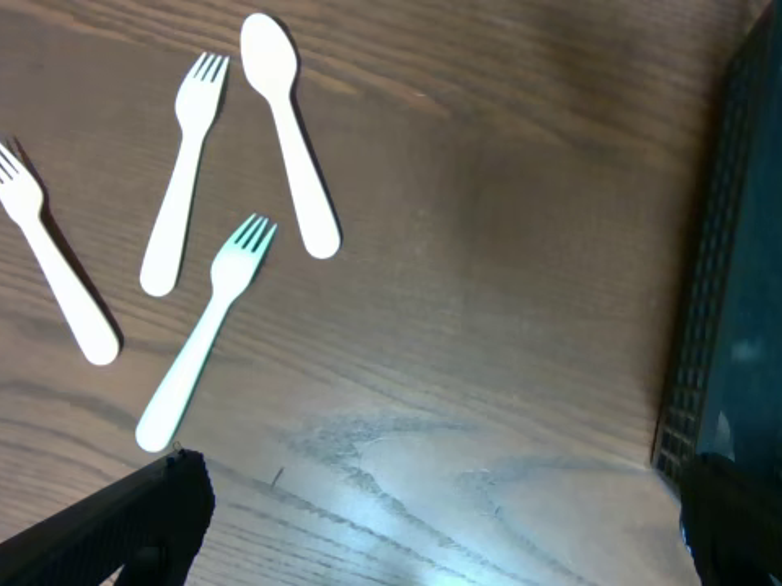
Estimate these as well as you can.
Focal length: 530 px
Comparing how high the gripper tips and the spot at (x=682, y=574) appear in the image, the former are higher.
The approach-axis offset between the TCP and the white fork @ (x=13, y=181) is 266mm.
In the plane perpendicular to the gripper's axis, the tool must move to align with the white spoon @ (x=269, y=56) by 108mm to the left and 61mm up.
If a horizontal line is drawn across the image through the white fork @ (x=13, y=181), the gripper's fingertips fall below it.
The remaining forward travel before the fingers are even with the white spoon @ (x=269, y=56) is 298mm.
